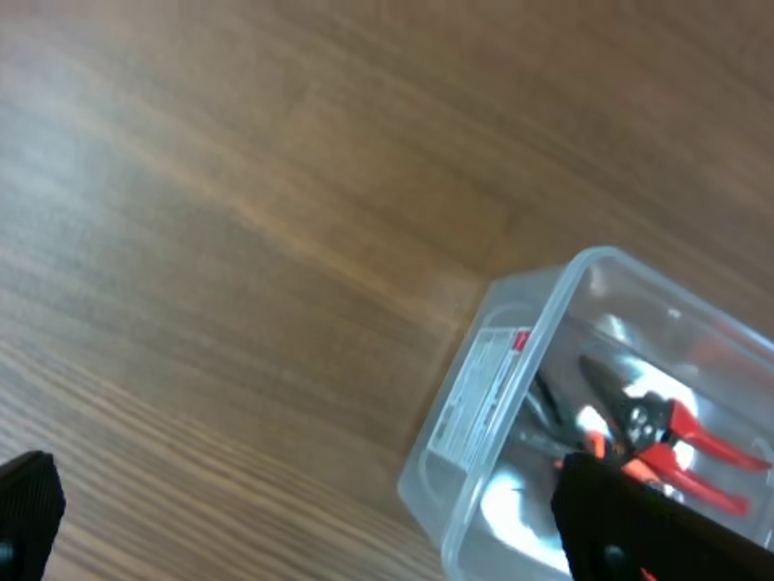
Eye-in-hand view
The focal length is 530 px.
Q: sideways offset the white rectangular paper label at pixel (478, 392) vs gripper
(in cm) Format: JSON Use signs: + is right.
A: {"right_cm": 9.1}
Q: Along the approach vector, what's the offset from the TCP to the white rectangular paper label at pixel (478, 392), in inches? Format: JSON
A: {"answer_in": 6.3}
